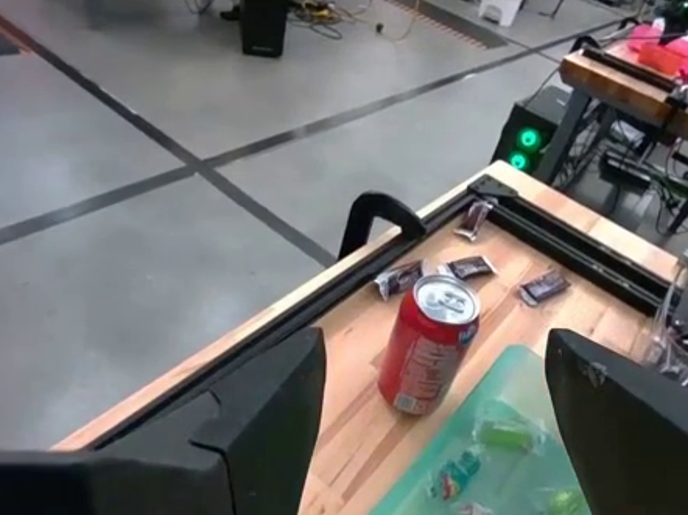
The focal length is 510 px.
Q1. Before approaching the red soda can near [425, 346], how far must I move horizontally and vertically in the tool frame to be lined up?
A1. It's 1.2 centimeters right and 13.7 centimeters down.

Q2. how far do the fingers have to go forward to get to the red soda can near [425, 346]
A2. Still 25.2 centimeters.

